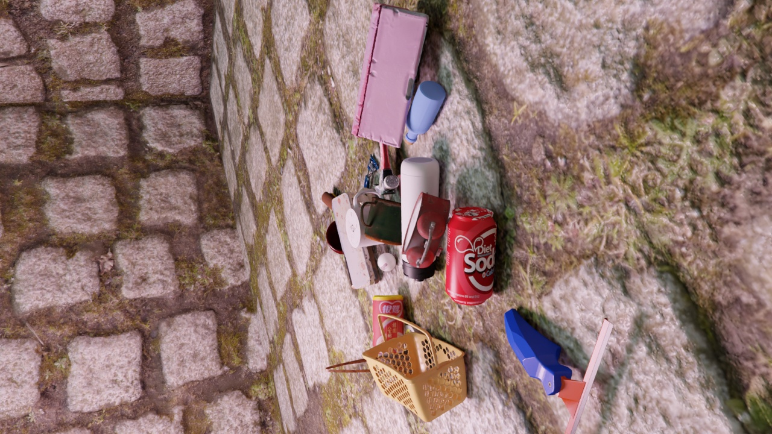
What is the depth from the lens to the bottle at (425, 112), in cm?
97.9
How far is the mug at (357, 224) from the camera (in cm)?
117.5
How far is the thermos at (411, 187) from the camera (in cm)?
102.8
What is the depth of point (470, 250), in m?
0.822
